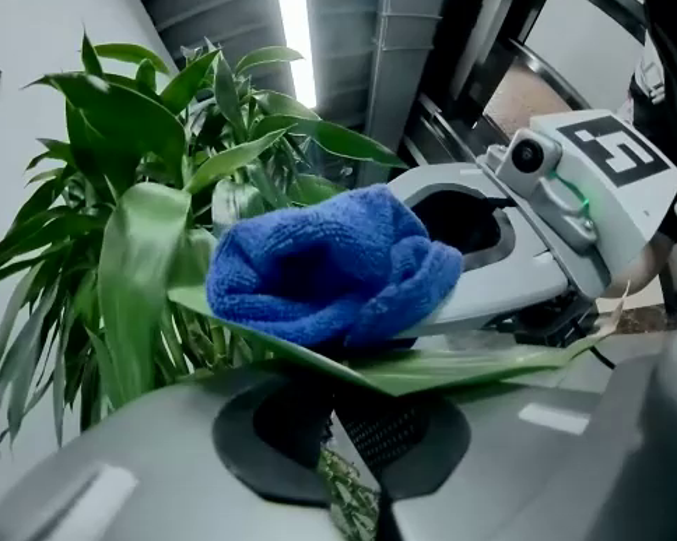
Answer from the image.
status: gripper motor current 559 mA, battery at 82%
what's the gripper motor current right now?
559 mA

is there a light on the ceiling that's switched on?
yes, there's a bright strip light on up at the ceiling.

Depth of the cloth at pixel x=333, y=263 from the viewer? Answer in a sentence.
The scene depth at the cloth at pixel x=333, y=263 is 7.0 cm.

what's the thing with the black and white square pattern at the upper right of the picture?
it looks like a pale gripper or robot arm part with a small camera and a square marker on it.

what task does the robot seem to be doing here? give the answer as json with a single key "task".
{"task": "wiping a plant leaf with a cloth"}

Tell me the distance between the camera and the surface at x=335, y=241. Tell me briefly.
The depth of the surface at x=335, y=241 is 6.6 cm.

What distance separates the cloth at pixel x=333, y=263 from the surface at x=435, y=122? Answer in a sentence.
The estimated distance from the surface at x=435, y=122 to the cloth at pixel x=333, y=263 is 242.8 cm.

